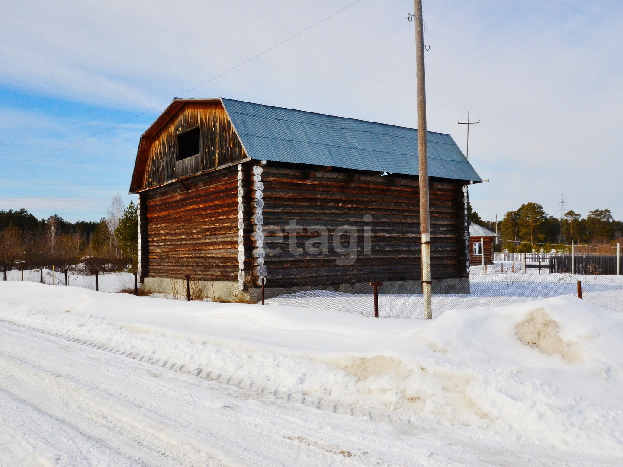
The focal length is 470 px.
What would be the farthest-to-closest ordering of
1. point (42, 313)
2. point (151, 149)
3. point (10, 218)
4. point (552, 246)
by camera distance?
point (10, 218)
point (552, 246)
point (151, 149)
point (42, 313)

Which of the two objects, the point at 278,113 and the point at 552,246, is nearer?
the point at 278,113

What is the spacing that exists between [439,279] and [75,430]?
47.0 feet

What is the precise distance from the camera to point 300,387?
17.7 ft

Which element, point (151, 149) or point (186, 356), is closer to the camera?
point (186, 356)

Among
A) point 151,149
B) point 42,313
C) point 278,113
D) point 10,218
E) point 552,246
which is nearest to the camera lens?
point 42,313

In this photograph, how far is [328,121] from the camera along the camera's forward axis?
50.3ft

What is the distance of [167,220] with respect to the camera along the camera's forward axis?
17.3 m

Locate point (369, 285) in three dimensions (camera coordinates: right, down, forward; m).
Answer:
(1.88, 1.68, 15.15)

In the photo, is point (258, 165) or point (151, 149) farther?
point (151, 149)

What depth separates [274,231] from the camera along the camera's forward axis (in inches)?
528

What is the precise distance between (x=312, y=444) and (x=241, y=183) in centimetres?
997

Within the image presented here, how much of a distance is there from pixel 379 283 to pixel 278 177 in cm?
542

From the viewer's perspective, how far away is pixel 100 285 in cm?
2472

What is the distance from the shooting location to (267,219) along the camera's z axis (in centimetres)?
1330

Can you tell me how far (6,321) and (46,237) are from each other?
5393cm

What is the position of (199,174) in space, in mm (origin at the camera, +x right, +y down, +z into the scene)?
(-3535, -1884, 14925)

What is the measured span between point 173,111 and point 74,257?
126 ft

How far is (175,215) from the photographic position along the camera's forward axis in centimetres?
1688

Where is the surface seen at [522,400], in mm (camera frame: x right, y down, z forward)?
(1956, 1546, 4349)

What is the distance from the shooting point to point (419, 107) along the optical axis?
377 inches

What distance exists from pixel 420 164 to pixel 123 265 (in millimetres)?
30645

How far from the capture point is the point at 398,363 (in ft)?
17.6
